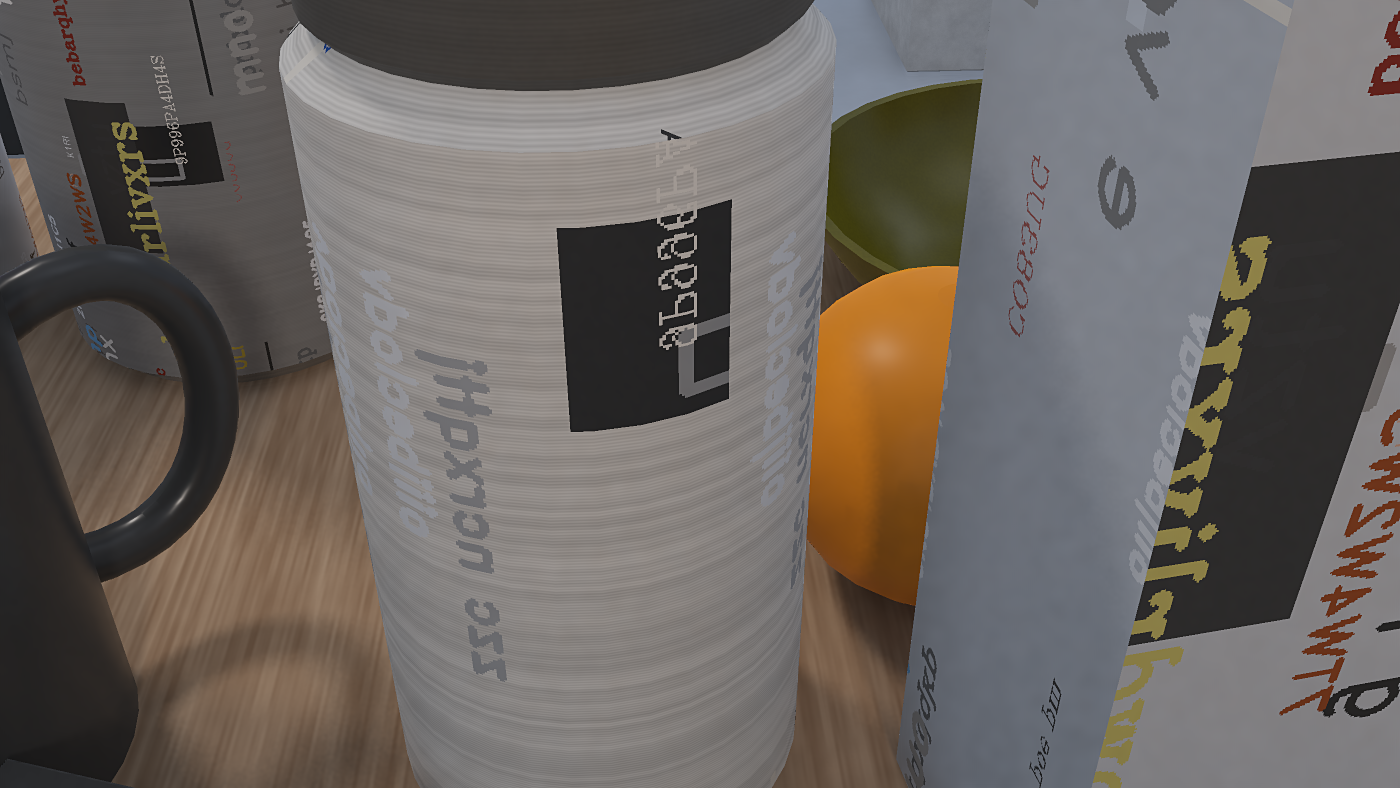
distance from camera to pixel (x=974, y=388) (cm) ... 18.4
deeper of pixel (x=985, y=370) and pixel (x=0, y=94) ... pixel (x=0, y=94)
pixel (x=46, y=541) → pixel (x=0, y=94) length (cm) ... 268.8
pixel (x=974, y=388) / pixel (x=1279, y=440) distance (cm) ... 5.3
